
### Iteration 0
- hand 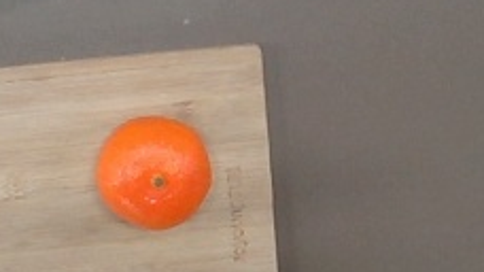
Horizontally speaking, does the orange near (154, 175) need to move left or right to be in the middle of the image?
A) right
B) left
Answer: A)

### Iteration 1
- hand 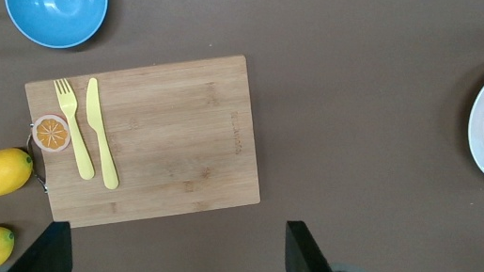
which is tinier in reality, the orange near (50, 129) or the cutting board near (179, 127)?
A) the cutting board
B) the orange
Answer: B)
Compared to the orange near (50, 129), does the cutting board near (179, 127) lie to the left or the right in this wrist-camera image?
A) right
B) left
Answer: A)
